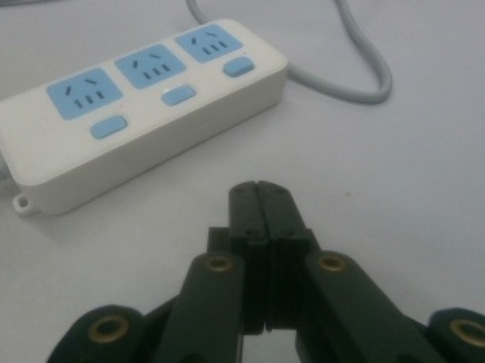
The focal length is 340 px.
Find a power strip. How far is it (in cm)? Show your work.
Location: (101, 124)
Opposite edges: (8, 166), (285, 60)
Apparent span = √((285 − 8)² + (166 − 60)²) = 297 px
Physical span ≈ 16.3 cm
Depth = focal length × physical span ÷ apparent span = 340 × 16.3 ÷ 297 = 18.7 cm
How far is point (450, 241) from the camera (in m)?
0.170
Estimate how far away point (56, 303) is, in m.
0.151
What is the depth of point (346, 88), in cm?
22.9
